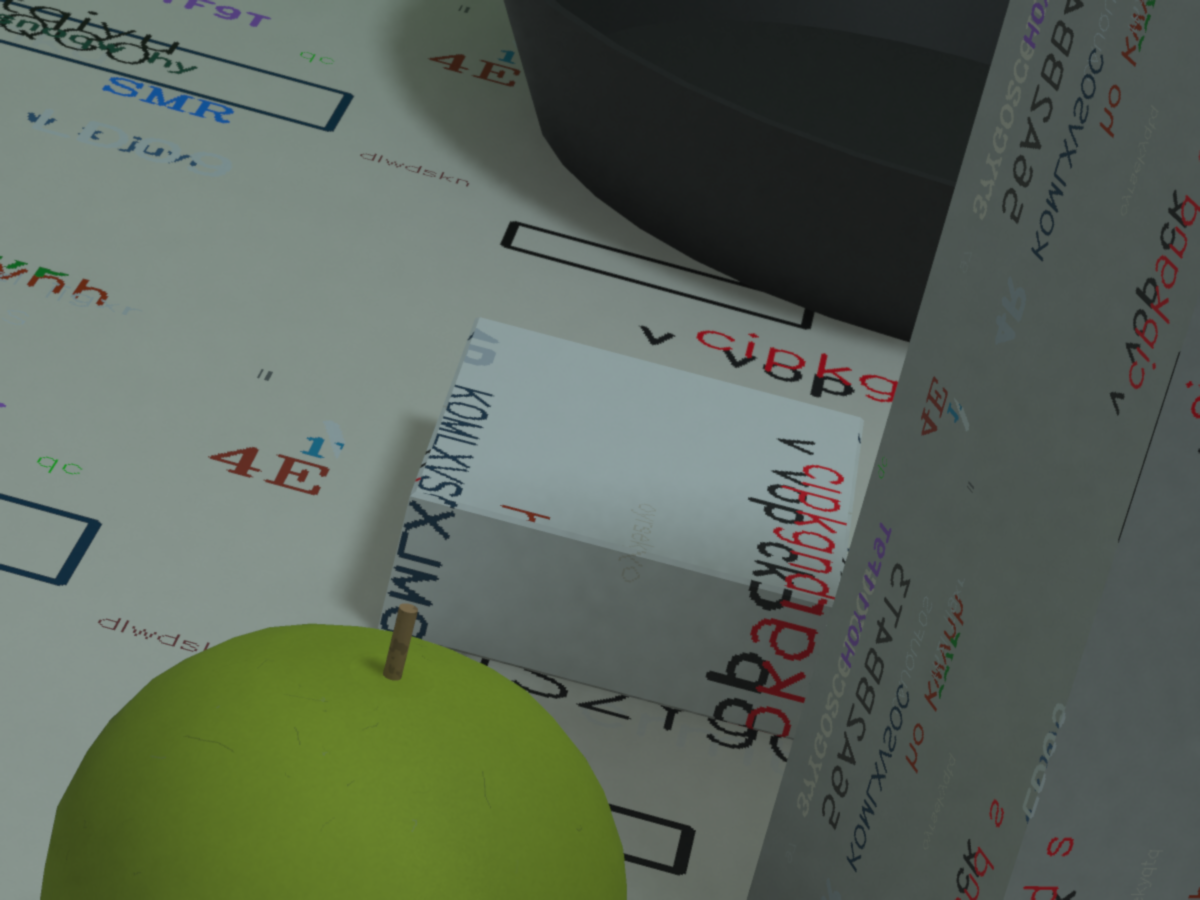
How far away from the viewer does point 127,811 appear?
1.736 ft

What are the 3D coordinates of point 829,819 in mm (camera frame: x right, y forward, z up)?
(35, 626, -56)

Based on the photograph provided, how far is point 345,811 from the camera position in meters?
0.52

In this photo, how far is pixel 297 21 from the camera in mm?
971

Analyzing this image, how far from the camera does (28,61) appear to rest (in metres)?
0.91

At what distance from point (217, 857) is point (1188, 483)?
13.8cm

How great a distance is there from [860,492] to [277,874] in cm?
30.6

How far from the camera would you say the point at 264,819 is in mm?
520

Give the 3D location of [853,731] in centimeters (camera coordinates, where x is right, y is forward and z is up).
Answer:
(3.8, 62.0, -4.2)

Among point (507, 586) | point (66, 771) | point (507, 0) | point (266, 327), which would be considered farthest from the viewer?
point (507, 0)

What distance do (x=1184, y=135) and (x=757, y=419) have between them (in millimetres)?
223

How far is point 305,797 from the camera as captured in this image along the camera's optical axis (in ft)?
1.71

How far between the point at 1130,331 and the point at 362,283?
0.31m

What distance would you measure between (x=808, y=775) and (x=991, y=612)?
0.203ft

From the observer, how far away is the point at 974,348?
1.941ft

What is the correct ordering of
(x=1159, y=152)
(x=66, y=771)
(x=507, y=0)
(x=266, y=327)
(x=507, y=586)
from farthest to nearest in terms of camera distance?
(x=507, y=0), (x=266, y=327), (x=507, y=586), (x=66, y=771), (x=1159, y=152)

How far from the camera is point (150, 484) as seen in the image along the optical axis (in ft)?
2.42

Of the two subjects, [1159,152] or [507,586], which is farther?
[507,586]

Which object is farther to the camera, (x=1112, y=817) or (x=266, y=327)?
(x=266, y=327)

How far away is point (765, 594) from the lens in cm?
69.6

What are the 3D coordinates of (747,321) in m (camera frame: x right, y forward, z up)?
(0.031, 0.871, 0.027)

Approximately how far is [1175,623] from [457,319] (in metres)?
0.30
